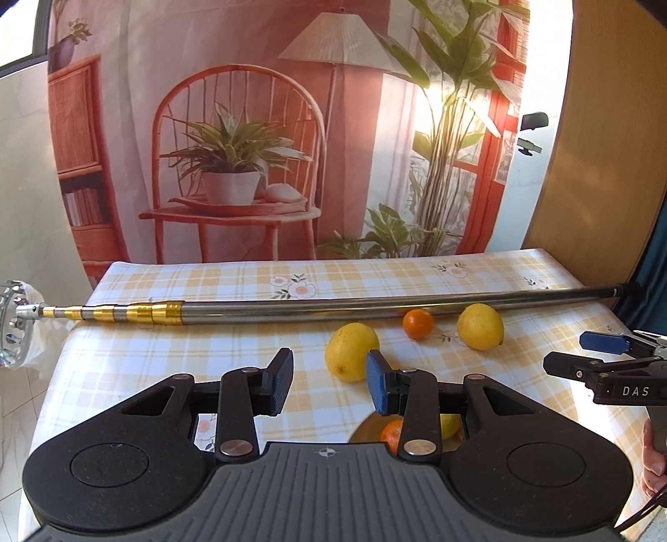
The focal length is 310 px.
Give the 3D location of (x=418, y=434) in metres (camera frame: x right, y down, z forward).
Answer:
(0.022, 0.036, 0.066)

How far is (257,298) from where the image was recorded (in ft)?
1.36

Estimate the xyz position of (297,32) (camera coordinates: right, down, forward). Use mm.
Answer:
(-62, -511, 486)

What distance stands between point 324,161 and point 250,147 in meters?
0.17

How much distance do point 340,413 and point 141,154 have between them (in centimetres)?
69.7

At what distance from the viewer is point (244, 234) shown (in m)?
0.76

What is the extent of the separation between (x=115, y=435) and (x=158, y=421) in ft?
0.04

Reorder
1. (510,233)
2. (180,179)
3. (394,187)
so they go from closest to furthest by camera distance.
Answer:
1. (180,179)
2. (394,187)
3. (510,233)

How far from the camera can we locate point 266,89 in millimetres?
558

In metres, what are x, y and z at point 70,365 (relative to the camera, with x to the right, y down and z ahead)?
(-0.313, 0.100, 0.274)

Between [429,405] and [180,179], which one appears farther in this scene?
[180,179]

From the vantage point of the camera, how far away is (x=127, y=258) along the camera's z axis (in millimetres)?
742

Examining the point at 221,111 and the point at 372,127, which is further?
the point at 372,127

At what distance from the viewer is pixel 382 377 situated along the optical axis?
11.0cm

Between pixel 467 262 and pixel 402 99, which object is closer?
pixel 467 262

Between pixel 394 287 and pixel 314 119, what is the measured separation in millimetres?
414

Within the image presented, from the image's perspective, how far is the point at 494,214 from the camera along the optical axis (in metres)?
0.77

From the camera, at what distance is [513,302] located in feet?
1.35

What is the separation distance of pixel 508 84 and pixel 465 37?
0.537 feet

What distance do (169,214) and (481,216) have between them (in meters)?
0.83

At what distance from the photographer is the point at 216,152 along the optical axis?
63.0cm

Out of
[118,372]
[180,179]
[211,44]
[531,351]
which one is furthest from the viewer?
[180,179]

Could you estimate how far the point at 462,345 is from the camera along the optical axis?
0.36 metres
